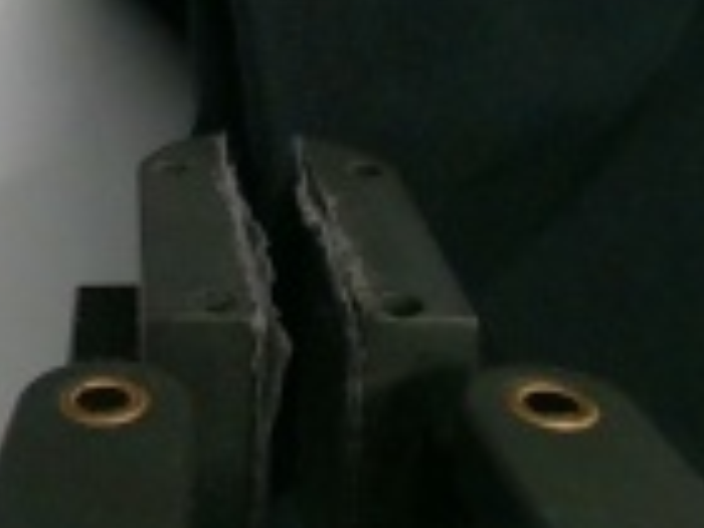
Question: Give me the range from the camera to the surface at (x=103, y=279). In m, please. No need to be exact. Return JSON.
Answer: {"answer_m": 0.17}

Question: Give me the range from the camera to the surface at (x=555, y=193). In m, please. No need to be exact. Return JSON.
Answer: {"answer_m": 0.24}

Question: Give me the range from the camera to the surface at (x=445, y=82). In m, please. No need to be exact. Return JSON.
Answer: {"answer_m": 0.22}

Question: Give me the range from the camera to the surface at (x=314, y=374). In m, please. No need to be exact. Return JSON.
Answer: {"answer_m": 0.09}

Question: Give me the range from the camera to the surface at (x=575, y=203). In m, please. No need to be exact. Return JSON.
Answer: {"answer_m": 0.25}

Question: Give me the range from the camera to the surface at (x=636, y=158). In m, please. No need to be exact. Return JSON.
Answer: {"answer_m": 0.27}

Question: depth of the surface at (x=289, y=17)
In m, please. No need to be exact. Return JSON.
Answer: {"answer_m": 0.18}

